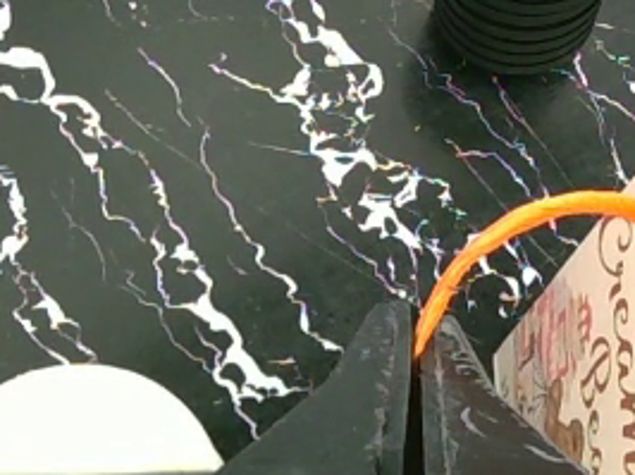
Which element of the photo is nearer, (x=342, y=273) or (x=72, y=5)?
(x=342, y=273)

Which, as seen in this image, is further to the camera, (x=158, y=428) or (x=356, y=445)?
(x=158, y=428)

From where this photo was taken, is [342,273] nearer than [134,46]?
Yes

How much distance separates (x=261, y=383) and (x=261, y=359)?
11mm

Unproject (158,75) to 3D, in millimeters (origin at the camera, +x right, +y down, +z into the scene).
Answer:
(-82, -86, 502)

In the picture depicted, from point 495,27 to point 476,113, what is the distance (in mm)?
57

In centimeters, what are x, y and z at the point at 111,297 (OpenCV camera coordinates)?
(-9.6, 2.8, 45.8)

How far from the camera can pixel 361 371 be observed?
11.5 cm

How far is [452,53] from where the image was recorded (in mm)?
510

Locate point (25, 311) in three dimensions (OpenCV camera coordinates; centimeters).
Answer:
(-13.5, 3.4, 45.5)

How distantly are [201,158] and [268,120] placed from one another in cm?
4.0

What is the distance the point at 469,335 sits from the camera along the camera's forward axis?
45.1 centimetres

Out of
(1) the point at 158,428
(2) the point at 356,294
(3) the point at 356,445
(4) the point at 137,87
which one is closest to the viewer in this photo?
(3) the point at 356,445

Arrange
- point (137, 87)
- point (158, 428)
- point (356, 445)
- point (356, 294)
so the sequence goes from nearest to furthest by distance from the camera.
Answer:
point (356, 445), point (158, 428), point (356, 294), point (137, 87)

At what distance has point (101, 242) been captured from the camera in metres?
0.468

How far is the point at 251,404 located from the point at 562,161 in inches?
8.06

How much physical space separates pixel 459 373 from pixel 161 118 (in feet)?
1.293

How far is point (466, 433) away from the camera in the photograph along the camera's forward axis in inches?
3.63

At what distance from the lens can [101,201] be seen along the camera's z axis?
0.475 meters

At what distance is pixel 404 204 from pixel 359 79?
76 mm

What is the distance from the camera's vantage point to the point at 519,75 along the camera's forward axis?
0.505 metres

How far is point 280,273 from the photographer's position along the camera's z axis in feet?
1.520

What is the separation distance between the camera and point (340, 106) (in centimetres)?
49.7
